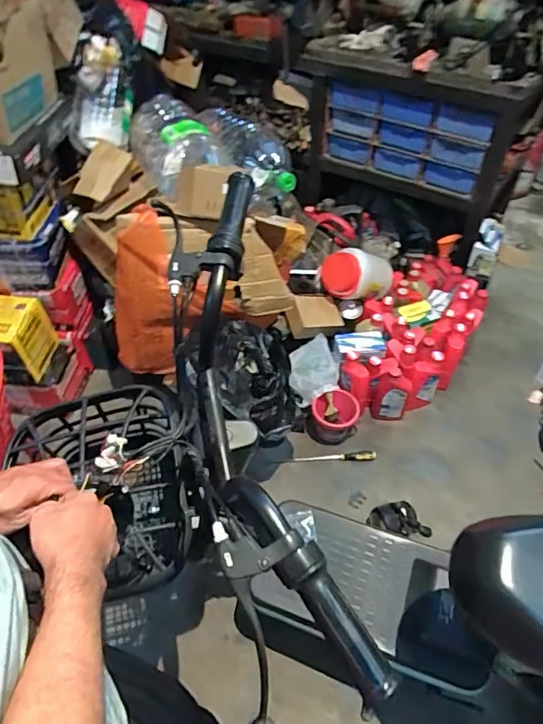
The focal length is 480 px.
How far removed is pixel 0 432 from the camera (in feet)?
3.772

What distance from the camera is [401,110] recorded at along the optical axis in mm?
1734

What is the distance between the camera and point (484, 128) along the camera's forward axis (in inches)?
62.95

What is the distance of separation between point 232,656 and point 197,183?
1220 mm

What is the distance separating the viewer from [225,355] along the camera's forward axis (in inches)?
52.67

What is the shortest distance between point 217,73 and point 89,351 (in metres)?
1.328

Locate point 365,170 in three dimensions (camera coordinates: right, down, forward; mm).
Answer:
(392, -797, 1994)

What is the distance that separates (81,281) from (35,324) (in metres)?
0.238

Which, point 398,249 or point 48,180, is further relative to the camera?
point 398,249

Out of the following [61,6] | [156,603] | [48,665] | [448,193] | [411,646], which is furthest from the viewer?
[448,193]

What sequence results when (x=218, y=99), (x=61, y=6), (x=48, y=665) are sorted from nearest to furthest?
(x=48, y=665) < (x=61, y=6) < (x=218, y=99)

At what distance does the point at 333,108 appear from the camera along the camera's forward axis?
1892mm

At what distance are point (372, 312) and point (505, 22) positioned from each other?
949mm

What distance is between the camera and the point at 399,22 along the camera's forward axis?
5.317ft

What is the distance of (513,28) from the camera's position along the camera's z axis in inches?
55.49

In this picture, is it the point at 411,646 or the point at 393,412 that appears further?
the point at 393,412

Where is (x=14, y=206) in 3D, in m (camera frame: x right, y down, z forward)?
(-0.736, -0.445, 1.371)

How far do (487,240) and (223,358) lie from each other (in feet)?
4.618

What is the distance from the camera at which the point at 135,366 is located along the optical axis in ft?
5.241

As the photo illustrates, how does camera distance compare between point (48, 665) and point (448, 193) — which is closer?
point (48, 665)

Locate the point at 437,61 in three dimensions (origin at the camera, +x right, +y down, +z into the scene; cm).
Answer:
(54.1, -97.7, 155.9)

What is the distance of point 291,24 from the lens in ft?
5.629

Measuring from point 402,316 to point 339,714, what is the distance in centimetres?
120.3
